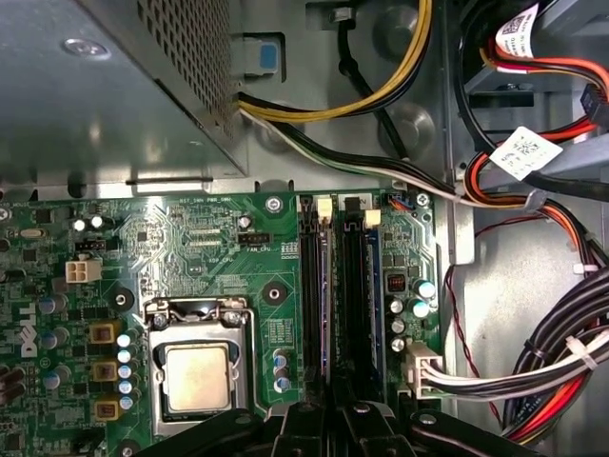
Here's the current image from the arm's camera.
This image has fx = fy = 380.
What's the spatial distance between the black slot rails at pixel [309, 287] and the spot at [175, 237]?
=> Approximately 7.0 cm
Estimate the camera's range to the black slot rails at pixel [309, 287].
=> Approximately 17.4 cm
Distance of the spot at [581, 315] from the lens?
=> Approximately 13.4 cm
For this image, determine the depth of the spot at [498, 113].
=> Approximately 19.1 cm
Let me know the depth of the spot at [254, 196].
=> Approximately 18.5 cm
